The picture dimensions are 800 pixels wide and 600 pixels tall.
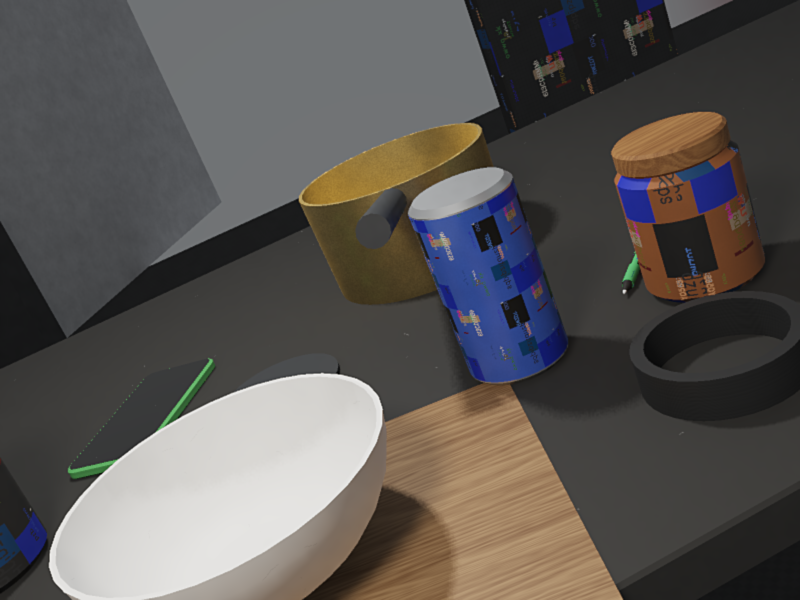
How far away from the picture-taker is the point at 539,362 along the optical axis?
1.826ft

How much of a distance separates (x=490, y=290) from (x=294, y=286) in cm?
39.6

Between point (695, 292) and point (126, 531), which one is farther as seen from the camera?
point (695, 292)

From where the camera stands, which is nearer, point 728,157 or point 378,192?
point 728,157

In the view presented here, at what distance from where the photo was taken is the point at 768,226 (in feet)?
2.078

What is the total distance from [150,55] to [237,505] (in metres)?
5.266

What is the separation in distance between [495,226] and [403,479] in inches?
6.01

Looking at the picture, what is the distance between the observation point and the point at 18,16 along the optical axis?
4423mm

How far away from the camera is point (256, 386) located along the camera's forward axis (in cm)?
54.5

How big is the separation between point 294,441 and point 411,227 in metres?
0.249

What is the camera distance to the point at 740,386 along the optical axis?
447mm

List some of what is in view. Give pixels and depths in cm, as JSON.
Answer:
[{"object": "jar", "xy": [688, 207], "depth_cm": 54.2}]

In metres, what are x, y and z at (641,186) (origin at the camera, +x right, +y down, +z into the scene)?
(0.145, -0.068, 0.550)

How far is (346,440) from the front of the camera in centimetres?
51.6

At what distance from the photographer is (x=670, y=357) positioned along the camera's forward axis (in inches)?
20.72

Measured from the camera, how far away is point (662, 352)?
20.54 inches

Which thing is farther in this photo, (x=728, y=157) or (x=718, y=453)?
(x=728, y=157)

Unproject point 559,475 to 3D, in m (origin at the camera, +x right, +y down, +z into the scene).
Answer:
(0.081, 0.089, 0.466)
